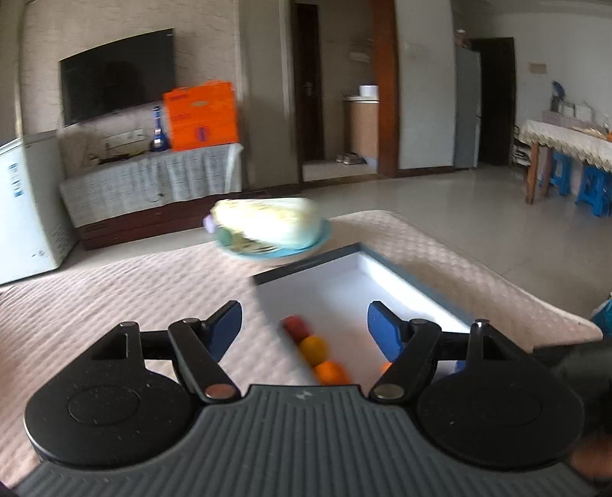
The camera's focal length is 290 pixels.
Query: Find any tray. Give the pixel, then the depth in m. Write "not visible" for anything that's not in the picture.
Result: (417, 285), 0.32 metres
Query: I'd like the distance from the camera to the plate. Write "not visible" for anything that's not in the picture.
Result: approx. 0.45 metres
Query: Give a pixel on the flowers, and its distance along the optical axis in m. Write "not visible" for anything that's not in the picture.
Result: not visible
